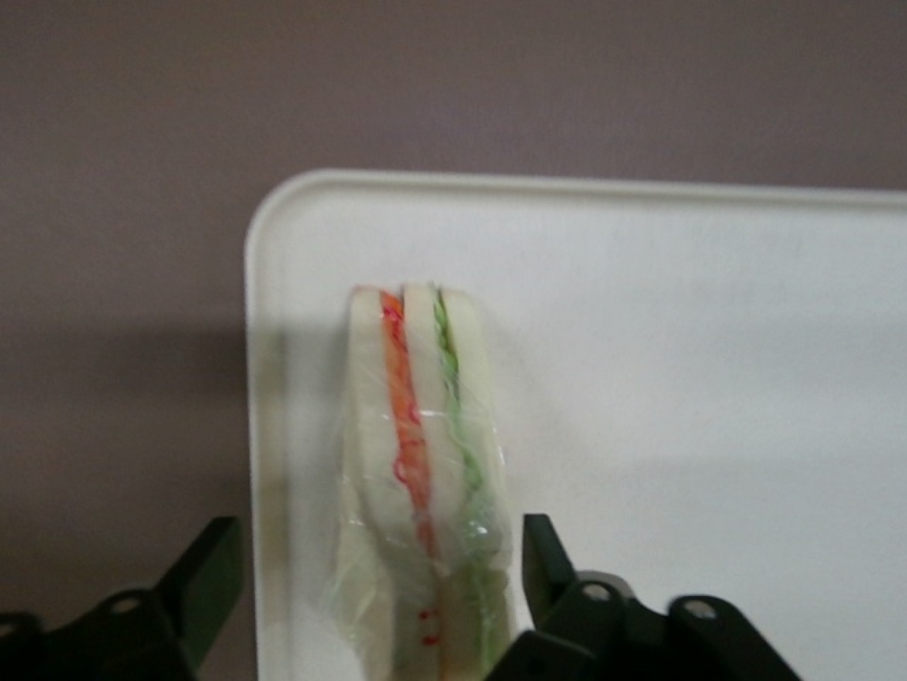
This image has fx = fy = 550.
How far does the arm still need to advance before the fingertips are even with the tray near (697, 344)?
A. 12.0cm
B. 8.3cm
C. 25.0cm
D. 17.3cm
B.
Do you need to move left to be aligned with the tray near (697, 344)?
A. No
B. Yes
A.
